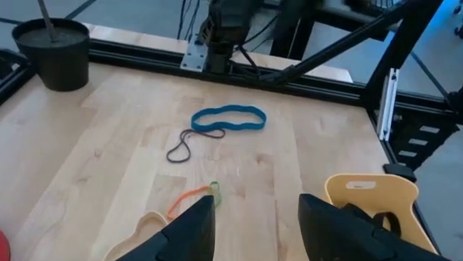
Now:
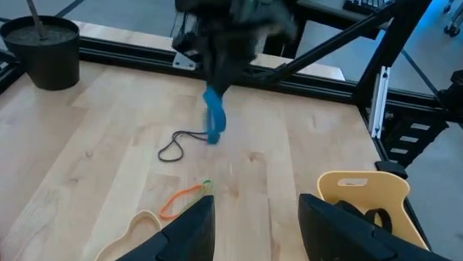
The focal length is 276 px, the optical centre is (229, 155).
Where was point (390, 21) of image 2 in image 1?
[399, 23]
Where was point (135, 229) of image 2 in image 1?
[142, 229]
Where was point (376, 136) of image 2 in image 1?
[384, 139]
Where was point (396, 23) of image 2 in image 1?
[405, 24]
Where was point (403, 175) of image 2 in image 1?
[412, 178]
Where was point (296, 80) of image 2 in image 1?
[304, 82]
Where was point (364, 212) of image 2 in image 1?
[372, 216]
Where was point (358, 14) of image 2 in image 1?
[367, 16]
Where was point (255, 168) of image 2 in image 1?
[262, 170]
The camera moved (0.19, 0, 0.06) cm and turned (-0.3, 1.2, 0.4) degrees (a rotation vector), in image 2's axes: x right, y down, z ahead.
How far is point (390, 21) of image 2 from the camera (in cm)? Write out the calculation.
Same point in image 1: (399, 23)
Lens distortion: small
With the camera's turn undone = (399, 23) rotated by (0.3, -1.2, -0.4) degrees = (391, 22)
Shift in x = 391 - 390 = 1 px, too small to triangulate
Estimated depth ≈ 55.4 cm
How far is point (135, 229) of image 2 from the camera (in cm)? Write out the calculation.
Same point in image 1: (142, 229)
Lens distortion: small
With the camera's turn undone = (142, 229) rotated by (0.3, -1.2, -0.4) degrees = (136, 229)
Shift in x = 136 - 135 = 1 px, too small to triangulate
Estimated depth ≈ 35.9 cm
